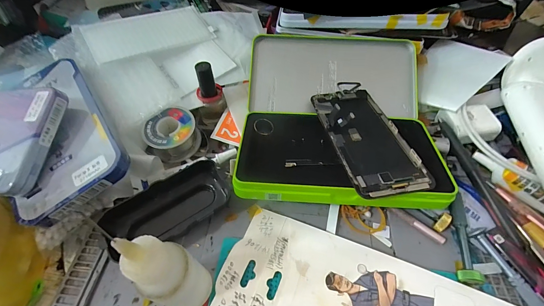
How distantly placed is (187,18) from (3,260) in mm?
323

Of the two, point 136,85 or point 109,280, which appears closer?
point 109,280

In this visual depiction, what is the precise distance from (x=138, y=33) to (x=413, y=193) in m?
0.356

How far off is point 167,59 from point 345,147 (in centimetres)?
23.7

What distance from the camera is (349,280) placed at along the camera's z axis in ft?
0.705

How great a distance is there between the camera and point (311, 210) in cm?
26.2

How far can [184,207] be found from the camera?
0.262 meters

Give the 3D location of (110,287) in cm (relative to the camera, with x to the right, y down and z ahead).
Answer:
(-13.3, 11.1, 21.6)

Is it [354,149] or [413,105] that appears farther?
[413,105]

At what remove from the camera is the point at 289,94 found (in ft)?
1.023

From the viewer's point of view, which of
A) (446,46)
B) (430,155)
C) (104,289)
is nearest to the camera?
(104,289)

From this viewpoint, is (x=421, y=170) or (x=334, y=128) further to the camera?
(x=334, y=128)

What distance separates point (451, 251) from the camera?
0.235 m

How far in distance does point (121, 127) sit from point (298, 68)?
0.679 feet

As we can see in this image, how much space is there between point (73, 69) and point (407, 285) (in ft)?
1.294

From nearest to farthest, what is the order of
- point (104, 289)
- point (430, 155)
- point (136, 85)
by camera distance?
1. point (104, 289)
2. point (430, 155)
3. point (136, 85)

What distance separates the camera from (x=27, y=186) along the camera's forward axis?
8.61 inches

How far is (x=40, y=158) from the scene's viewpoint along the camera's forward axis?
0.226 meters

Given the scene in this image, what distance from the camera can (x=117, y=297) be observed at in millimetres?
214

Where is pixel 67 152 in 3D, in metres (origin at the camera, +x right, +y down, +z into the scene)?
(-0.184, 0.000, 0.238)

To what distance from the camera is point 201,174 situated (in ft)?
0.877

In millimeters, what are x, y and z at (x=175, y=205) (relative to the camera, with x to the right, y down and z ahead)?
(-96, 53, 262)

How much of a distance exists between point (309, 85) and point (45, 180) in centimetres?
27.6
